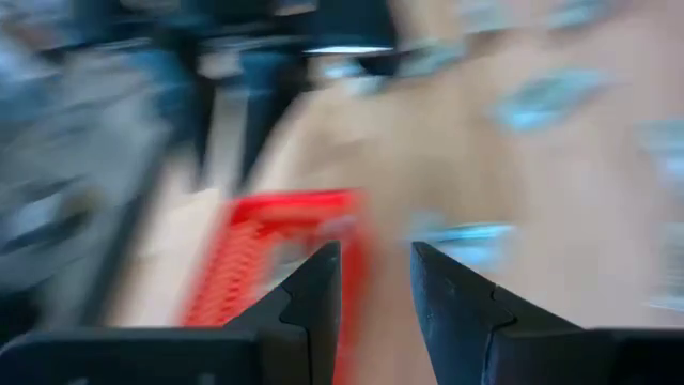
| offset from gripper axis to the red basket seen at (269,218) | Left by 0.069 m; down by 0.053 m |
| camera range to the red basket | 0.268 m |
